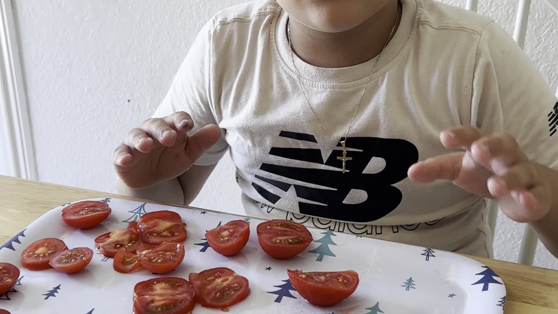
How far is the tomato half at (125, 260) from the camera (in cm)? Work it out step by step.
Edge pixels: (112, 266), (142, 266)
Physical span ≈ 2.9 cm
Span in pixels = 142 − 112 = 30 px
Focal length ≈ 520 px
Distance = focal length × physical span / span in pixels = 520 × 2.9 / 30 = 50.3 cm
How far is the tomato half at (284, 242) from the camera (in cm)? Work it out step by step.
Edge pixels: (258, 239), (313, 239)
Physical span ≈ 5.6 cm
Span in pixels = 313 − 258 = 55 px
Distance = focal length × physical span / span in pixels = 520 × 5.6 / 55 = 52.9 cm
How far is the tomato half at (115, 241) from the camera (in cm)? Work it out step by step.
Edge pixels: (99, 251), (139, 233)
Physical span ≈ 4.6 cm
Span in pixels = √((139 − 99)² + (251 − 233)²) = 44 px
Distance = focal length × physical span / span in pixels = 520 × 4.6 / 44 = 54.4 cm
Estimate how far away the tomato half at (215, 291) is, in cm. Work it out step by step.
Edge pixels: (188, 281), (248, 281)
Physical span ≈ 5.4 cm
Span in pixels = 248 − 188 = 60 px
Distance = focal length × physical span / span in pixels = 520 × 5.4 / 60 = 46.8 cm
